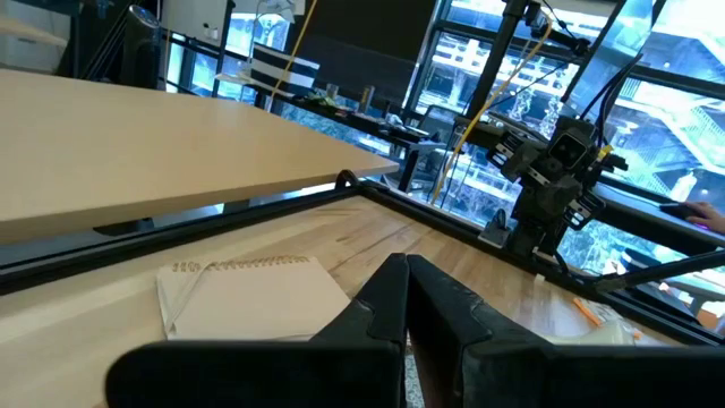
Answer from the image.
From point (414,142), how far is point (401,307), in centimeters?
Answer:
238.0
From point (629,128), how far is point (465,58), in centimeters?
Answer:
132.2
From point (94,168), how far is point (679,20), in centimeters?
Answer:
338.9
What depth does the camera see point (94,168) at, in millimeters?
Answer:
526
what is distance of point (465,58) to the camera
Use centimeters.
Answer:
292.5
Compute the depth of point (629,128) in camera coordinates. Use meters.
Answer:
2.668
